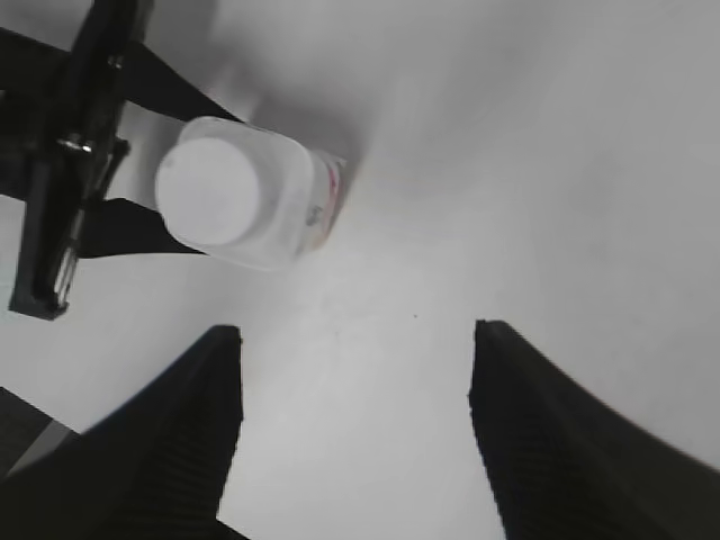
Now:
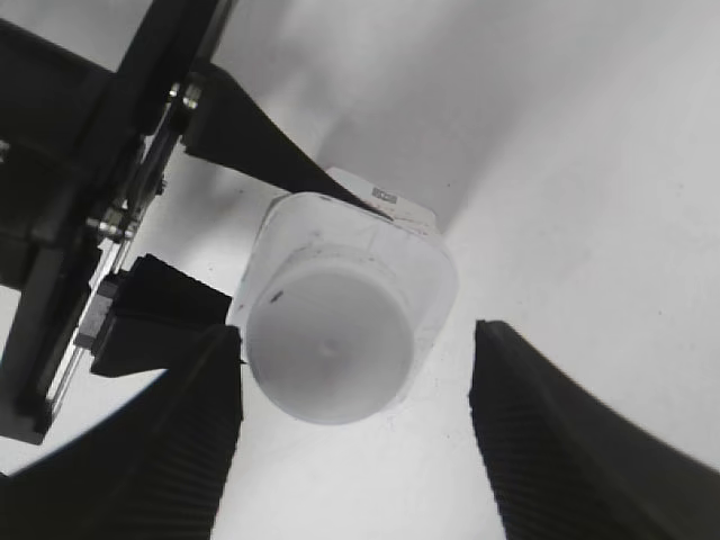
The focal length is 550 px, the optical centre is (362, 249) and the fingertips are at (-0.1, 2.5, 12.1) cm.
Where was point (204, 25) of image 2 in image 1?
[130, 20]
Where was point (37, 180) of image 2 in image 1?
[25, 112]
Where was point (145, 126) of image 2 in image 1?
[96, 88]
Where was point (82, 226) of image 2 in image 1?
[56, 145]
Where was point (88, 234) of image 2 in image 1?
[64, 155]
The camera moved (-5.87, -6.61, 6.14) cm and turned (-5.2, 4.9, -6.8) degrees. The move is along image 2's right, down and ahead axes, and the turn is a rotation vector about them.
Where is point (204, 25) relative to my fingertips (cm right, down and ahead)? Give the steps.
Same point in image 1: (130, 20)
Lens distortion: small
With the camera's turn undone = (130, 20) rotated by (5.2, -4.9, 6.8) degrees = (95, -83)
Disparity in x = 95 - 204 = -109 px
Pixels from centre = 95 - 362 = -267 px
Depth = (focal length * move right - pixels from centre * move ahead) / disparity = (550 * (-5.87) - (-267) * 6.14) / (-109) = (-3228.5 - (-1639.38)) / (-109) = -1589.12 / (-109) = 14.6 cm
Right of the camera = (x - centre x) * depth / focal length = (204 - 362) * 14.6 / 550 = -4.2 cm
Down from the camera = (y - centre y) * depth / focal length = (25 - 249) * 14.6 / 550 = -5.9 cm
From the fingertips = (right, down, depth) - fingertips = (-4.2, -5.9, 14.6) - (-0.1, 2.5, 12.1) = (-4.1, -8.4, 2.5) cm
Between the fingers? no
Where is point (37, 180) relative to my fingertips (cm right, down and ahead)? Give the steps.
Same point in image 1: (25, 112)
Lens distortion: small
With the camera's turn undone = (25, 112) rotated by (5.2, -4.9, 6.8) degrees = (-32, 2)
Disparity in y = 2 - 180 = -178 px
Pixels from centre = 2 - 249 = -247 px
Depth = (focal length * move down - pixels from centre * move ahead) / disparity = (550 * (-6.61) - (-247) * 6.14) / (-178) = (-3635.5 - (-1516.58)) / (-178) = -2118.92 / (-178) = 11.9 cm
Right of the camera = (x - centre x) * depth / focal length = (37 - 362) * 11.9 / 550 = -7.0 cm
Down from the camera = (y - centre y) * depth / focal length = (180 - 249) * 11.9 / 550 = -1.5 cm
From the fingertips = (right, down, depth) - fingertips = (-7.0, -1.5, 11.9) - (-0.1, 2.5, 12.1) = (-6.9, -4.0, -0.2) cm
Between the fingers? no
